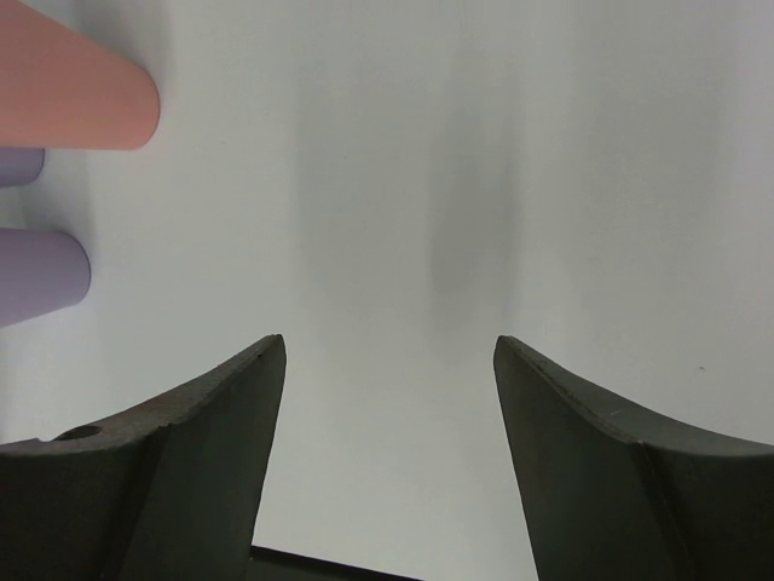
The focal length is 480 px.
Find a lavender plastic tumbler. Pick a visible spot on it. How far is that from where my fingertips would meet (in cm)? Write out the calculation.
Where the fingertips would meet: pixel (388, 346), depth ≈ 14.9 cm
Lavender plastic tumbler: pixel (44, 265), depth ≈ 32.9 cm
Ahead = object depth - fingertip depth = 32.9 - 14.9 = 18.0 cm
Right of the fingertips ≈ -24.4 cm
Down from the fingertips ≈ -3.6 cm
Straight-line distance = √(ahead² + right² + down²) = √(18.0² + (-24.4)² + (-3.6)²) = 30.5 cm
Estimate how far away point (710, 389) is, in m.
0.251
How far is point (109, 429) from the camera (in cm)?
7.8
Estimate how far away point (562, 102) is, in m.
0.252
